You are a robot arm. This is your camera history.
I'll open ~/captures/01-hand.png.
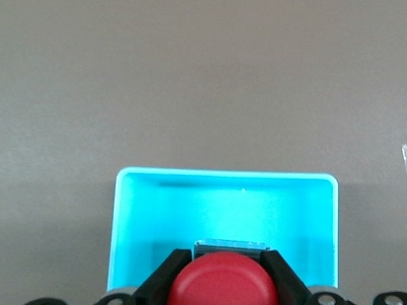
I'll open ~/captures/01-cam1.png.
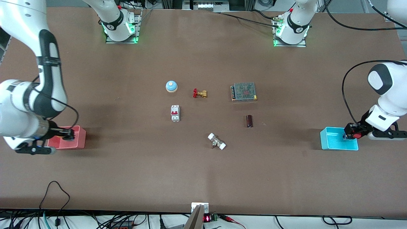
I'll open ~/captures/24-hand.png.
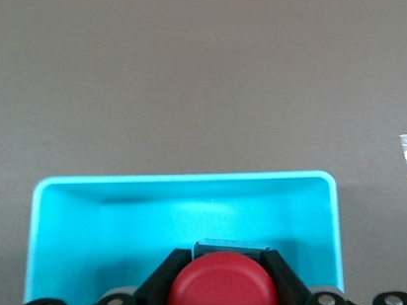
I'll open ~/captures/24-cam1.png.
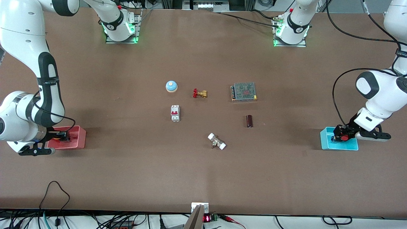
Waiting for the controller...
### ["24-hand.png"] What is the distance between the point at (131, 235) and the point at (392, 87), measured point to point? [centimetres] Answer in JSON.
{"result_cm": 20.4}

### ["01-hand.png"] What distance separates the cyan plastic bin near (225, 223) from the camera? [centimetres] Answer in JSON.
{"result_cm": 31.5}

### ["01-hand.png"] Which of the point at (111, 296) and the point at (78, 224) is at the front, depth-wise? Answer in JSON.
{"result": "point at (111, 296)"}

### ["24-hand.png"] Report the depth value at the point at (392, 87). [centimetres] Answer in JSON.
{"result_cm": 25.5}

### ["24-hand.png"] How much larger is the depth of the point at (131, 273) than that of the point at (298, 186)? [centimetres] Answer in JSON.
{"result_cm": 3.9}

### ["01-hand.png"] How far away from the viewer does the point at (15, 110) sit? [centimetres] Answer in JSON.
{"result_cm": 34.2}

